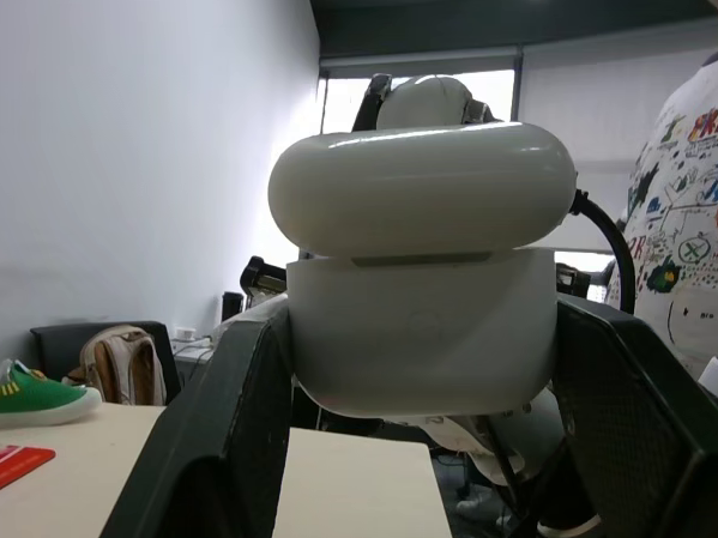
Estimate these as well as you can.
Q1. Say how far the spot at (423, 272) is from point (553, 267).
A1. 2.5 centimeters.

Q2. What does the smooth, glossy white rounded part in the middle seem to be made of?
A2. Plastic

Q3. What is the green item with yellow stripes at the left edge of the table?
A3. A shoe

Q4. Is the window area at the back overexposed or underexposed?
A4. Overexposed

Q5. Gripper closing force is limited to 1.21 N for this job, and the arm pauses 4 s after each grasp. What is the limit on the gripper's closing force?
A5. 1.21 N

